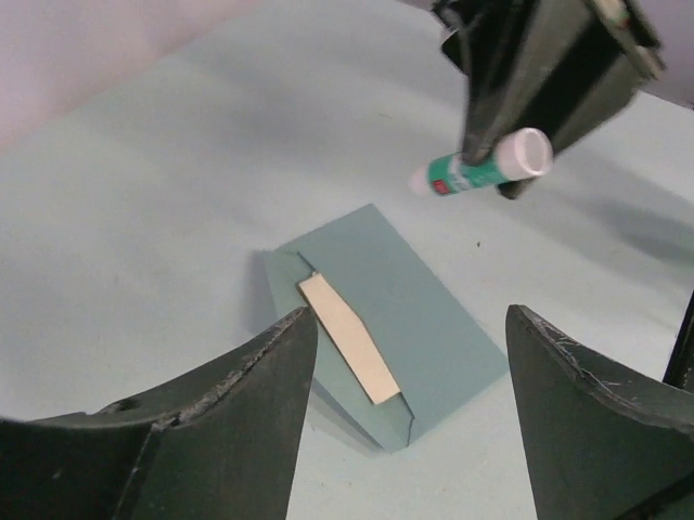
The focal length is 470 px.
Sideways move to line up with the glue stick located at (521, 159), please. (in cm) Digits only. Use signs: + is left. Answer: -5
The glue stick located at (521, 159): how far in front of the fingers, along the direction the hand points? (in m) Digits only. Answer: 0.07
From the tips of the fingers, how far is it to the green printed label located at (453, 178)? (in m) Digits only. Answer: 0.09
